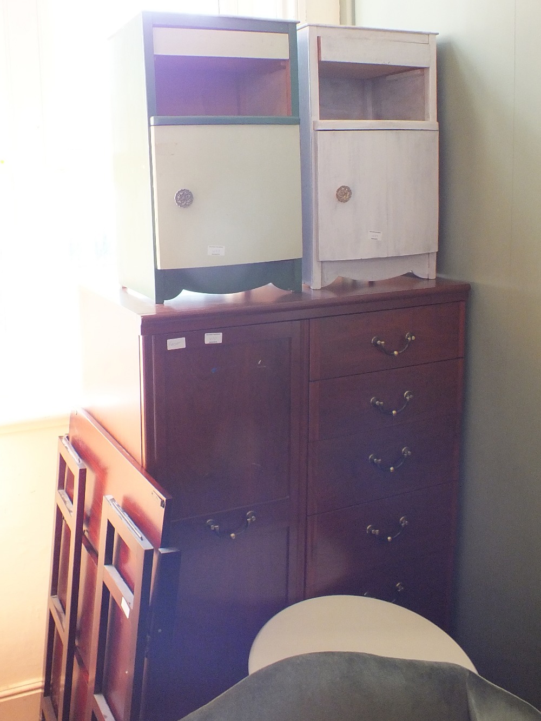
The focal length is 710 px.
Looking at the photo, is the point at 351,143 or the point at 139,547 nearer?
the point at 139,547

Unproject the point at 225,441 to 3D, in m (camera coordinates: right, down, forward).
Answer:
(-0.09, 0.17, 1.47)

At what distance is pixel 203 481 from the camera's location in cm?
146

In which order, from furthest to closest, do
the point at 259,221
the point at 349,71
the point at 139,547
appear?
1. the point at 349,71
2. the point at 259,221
3. the point at 139,547

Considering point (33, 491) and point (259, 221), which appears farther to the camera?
point (33, 491)

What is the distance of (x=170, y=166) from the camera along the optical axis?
4.52 ft

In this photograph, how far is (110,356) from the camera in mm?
1548

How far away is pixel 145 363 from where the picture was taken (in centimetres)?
136

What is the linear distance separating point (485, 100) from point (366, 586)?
1.18 m

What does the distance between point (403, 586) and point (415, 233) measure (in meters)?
0.88

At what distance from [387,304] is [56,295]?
33.6 inches

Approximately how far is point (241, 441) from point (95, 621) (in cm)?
47

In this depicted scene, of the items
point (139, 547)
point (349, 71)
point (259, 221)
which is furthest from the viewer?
point (349, 71)

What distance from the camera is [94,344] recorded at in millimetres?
1674

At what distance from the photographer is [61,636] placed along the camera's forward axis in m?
1.65

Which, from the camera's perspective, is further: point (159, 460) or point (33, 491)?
point (33, 491)

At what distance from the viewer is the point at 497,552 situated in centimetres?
175

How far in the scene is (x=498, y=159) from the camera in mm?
1616

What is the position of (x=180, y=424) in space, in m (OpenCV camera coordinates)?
(-0.18, 0.13, 1.41)

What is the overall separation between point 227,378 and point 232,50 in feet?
2.18

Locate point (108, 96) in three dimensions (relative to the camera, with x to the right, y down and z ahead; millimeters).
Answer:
(-405, -661, 1772)

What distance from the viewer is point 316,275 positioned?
1.64 m

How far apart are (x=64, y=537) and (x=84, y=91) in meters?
1.12
